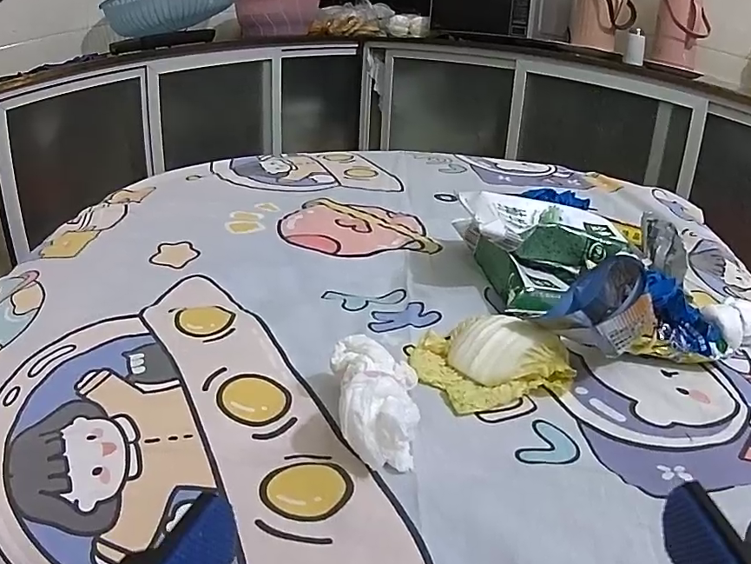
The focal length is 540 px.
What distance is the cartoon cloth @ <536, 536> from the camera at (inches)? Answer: 9.4
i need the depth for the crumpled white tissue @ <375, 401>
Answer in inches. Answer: 10.4
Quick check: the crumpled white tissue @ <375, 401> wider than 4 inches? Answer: No
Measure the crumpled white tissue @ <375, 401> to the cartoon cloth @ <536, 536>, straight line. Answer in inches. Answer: 4.1
